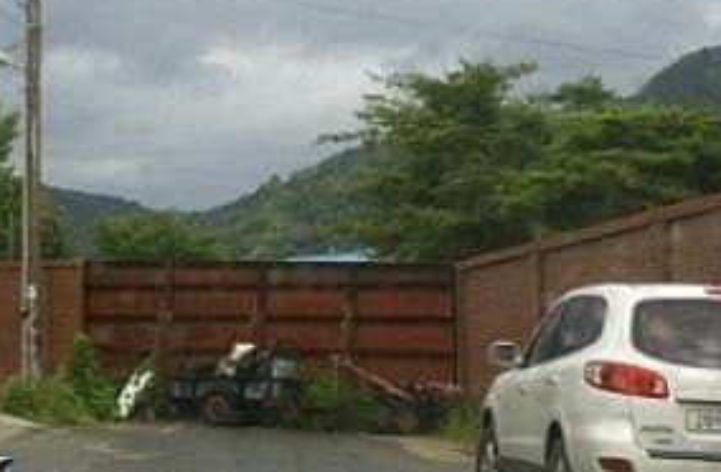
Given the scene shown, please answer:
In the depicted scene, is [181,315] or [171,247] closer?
[181,315]

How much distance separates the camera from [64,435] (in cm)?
2842

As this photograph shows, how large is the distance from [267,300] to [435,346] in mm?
2789

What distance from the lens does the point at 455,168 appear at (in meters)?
49.5

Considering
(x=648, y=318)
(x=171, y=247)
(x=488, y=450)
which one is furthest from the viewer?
(x=171, y=247)

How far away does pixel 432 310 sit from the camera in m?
34.4

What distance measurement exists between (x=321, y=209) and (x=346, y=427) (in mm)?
31790

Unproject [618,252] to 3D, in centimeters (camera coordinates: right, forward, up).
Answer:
(284, 2375, -18)

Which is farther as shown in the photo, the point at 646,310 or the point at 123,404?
the point at 123,404

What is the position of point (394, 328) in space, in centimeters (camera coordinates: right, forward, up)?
(55, 3428, -149)

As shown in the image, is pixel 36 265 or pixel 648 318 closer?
pixel 648 318

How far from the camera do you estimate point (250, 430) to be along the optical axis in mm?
31994

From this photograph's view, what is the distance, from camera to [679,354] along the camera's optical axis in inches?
525

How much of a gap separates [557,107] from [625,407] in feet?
124

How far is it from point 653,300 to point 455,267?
20741mm

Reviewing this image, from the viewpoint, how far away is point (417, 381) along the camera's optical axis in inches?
1323

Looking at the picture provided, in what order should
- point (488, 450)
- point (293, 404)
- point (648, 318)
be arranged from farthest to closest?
point (293, 404)
point (488, 450)
point (648, 318)

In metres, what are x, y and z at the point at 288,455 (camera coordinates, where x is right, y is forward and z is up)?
(-0.85, 24.95, -2.58)

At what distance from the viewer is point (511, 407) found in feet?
50.6

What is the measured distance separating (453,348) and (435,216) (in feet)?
45.1

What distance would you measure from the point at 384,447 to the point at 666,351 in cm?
1449

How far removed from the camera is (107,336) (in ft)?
117

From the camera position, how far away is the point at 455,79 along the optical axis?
1974 inches
